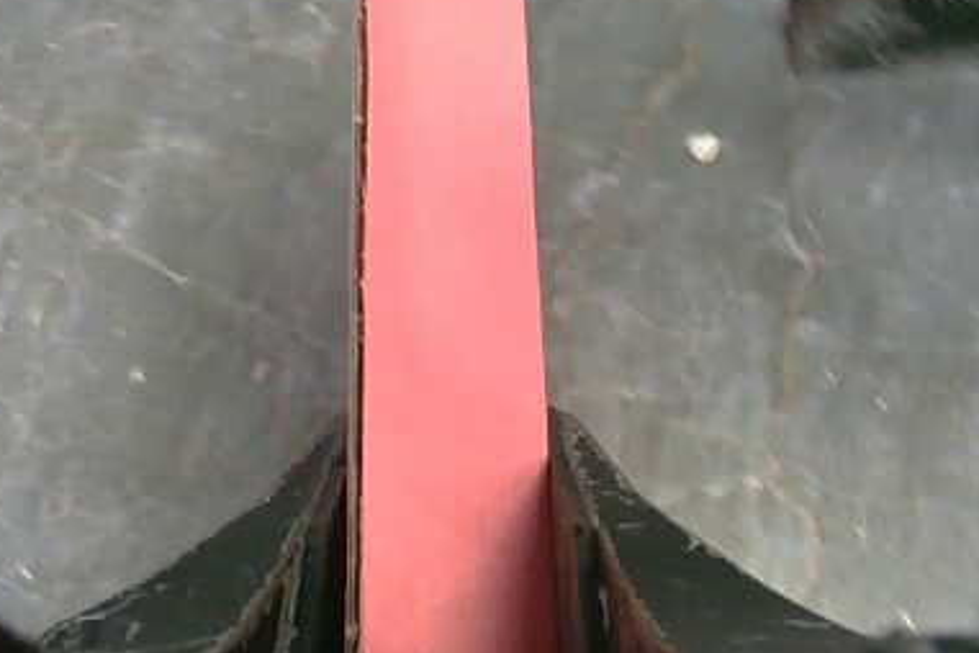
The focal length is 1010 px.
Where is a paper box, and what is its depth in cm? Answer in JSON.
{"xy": [450, 518], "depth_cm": 11.6}
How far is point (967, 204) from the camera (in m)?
0.228
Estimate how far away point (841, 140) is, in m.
0.234
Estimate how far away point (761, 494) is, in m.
0.203
